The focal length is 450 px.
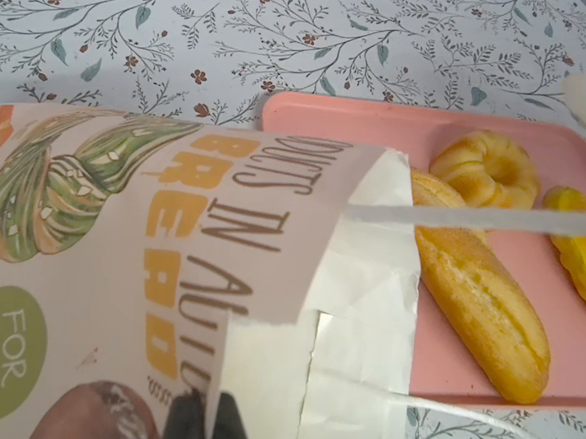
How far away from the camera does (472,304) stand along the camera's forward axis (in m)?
0.396

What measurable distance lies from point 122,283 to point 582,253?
0.458 meters

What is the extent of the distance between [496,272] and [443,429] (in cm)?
12.1

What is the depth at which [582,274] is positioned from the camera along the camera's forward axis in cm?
47.2

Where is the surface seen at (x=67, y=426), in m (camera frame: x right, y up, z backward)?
(-0.057, -0.049, -0.112)

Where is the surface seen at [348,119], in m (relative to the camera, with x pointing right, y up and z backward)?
(0.052, 0.099, -0.484)

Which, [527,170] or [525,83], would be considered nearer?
[527,170]

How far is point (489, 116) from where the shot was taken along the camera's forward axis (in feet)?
1.773

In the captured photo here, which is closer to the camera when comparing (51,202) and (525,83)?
(51,202)

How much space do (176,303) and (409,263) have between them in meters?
0.109

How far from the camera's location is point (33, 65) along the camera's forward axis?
386mm

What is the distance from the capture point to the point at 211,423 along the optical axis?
87 millimetres

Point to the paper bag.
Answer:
(84, 285)

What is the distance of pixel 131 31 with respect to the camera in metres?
0.440

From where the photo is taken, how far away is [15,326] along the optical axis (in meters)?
0.128

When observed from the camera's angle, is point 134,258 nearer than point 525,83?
Yes

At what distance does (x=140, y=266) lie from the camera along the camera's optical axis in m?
0.119

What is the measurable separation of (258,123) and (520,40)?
1.326 ft
